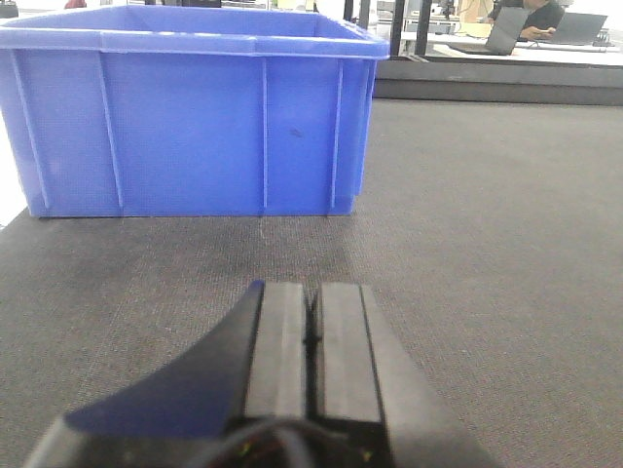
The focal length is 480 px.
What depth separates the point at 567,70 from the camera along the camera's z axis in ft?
3.485

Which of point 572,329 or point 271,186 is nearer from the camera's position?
point 572,329

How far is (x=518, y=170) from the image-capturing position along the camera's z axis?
0.662 meters

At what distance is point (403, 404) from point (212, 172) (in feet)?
1.292

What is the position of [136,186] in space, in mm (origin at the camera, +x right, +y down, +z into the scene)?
(-152, -24, 450)

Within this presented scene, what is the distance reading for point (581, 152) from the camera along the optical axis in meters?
0.753

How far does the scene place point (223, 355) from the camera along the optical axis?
0.282 ft

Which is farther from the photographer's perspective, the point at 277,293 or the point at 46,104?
the point at 46,104

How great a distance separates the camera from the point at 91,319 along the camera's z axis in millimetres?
326

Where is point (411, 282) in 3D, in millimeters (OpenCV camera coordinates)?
(90, 57, 387)

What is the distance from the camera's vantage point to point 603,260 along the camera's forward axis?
0.439 m

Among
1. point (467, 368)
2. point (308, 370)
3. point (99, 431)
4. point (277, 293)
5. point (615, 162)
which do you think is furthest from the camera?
point (615, 162)

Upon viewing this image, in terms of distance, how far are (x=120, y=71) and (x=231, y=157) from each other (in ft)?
0.385

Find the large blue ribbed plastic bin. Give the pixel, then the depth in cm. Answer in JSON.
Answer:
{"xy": [185, 108], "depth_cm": 42.1}

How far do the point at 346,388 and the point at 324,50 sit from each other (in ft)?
1.212

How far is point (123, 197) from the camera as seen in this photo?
0.453 metres

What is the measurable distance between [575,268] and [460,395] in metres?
0.214

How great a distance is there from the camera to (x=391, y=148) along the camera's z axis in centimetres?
72.1
